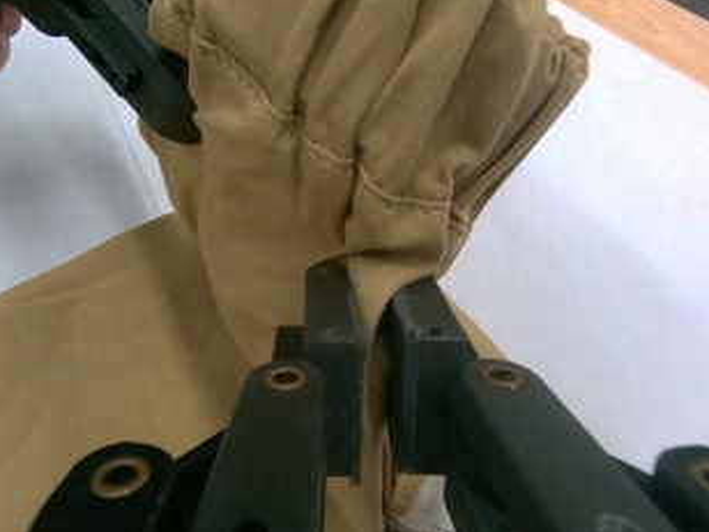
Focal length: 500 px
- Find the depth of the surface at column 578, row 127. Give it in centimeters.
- approx. 27.9 cm
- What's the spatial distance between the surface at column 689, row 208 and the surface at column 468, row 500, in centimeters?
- approx. 23.4 cm
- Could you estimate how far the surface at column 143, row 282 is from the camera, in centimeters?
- approx. 20.7 cm
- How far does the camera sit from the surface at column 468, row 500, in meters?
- approx. 0.070 m
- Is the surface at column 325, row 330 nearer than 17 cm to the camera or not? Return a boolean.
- true
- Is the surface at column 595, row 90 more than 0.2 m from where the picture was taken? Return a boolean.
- true
